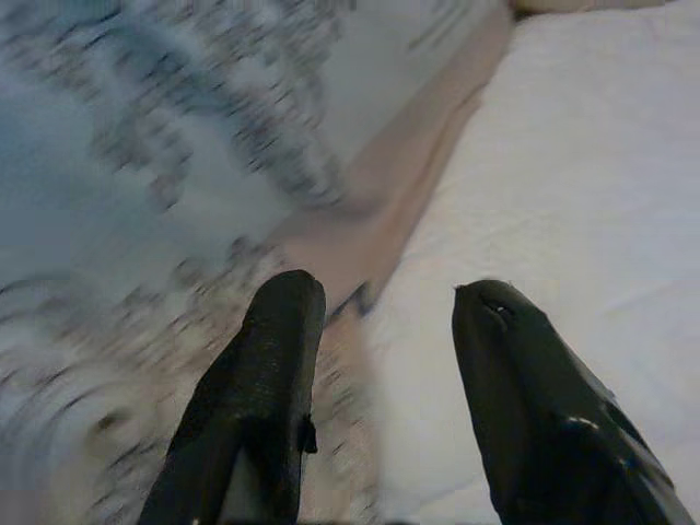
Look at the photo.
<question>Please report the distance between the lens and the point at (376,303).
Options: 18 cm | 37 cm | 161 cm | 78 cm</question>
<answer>37 cm</answer>
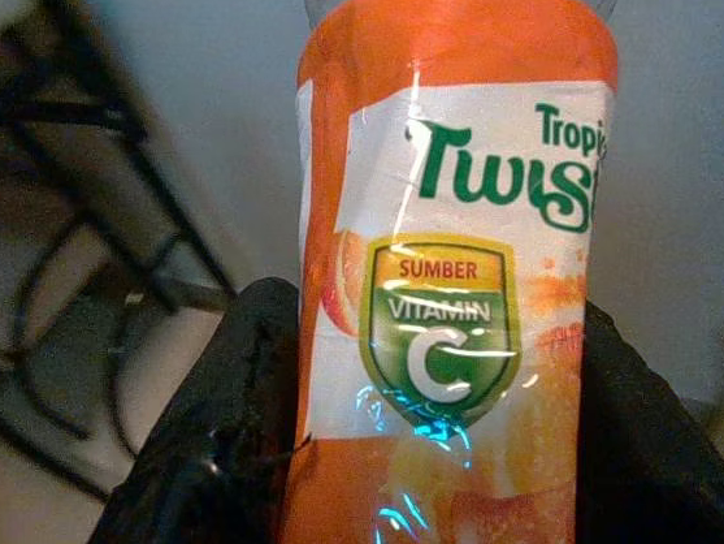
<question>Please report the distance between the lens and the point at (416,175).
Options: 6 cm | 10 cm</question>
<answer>6 cm</answer>
